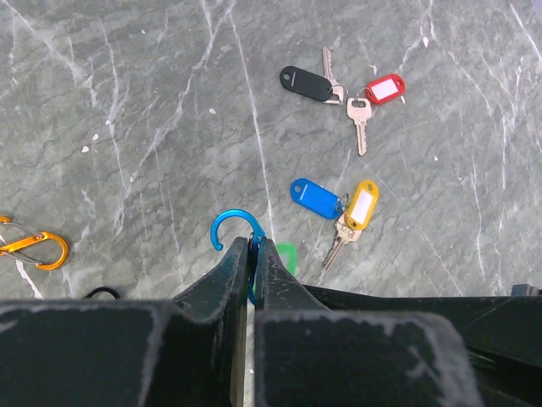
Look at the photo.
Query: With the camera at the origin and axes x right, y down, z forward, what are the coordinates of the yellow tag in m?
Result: 0.078, 0.002, 0.286
